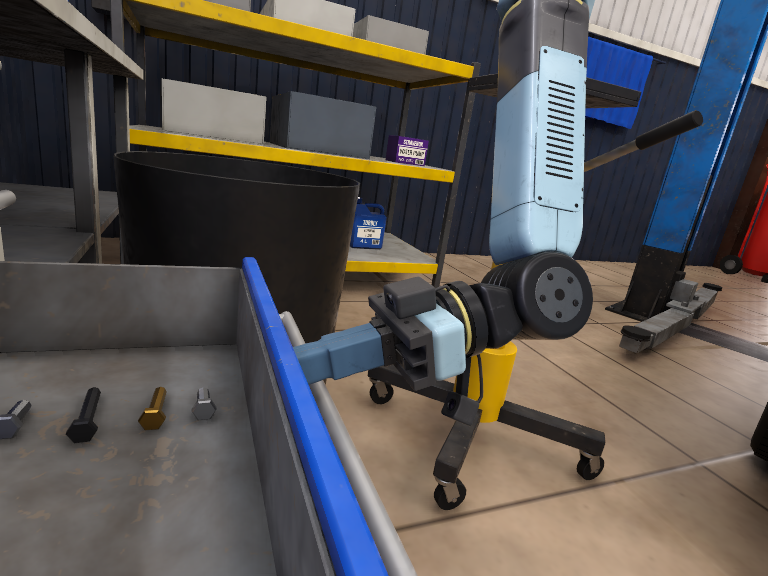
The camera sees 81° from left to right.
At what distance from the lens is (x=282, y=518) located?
0.267m

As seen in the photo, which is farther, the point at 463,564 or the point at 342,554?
the point at 463,564

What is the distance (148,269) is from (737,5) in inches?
115.24

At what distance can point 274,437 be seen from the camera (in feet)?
0.973

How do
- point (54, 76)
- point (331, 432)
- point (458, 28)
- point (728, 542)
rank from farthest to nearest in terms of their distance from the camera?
point (458, 28) > point (54, 76) > point (728, 542) > point (331, 432)

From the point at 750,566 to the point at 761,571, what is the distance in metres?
0.019

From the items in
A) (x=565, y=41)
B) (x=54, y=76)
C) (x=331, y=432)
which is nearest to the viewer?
(x=331, y=432)

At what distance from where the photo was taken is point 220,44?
2.329 m

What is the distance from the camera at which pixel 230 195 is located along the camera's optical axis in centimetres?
75.8

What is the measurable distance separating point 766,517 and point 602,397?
0.552 metres

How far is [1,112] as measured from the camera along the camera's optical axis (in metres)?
2.051

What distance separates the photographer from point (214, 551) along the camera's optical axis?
0.964ft

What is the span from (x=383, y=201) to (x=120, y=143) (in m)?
1.984

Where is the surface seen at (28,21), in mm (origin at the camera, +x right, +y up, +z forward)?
(-506, 379, 634)

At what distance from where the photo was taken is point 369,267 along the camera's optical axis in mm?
2219

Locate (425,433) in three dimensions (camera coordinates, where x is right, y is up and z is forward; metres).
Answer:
(0.117, -0.410, 1.256)

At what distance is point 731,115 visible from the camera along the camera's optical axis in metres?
2.419

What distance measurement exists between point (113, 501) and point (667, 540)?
1.152m

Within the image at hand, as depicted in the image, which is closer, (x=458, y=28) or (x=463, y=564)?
(x=463, y=564)

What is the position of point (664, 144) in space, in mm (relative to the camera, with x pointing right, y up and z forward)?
(2566, 1313, 4075)

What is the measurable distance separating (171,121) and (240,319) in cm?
161.4

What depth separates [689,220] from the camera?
7.908 ft
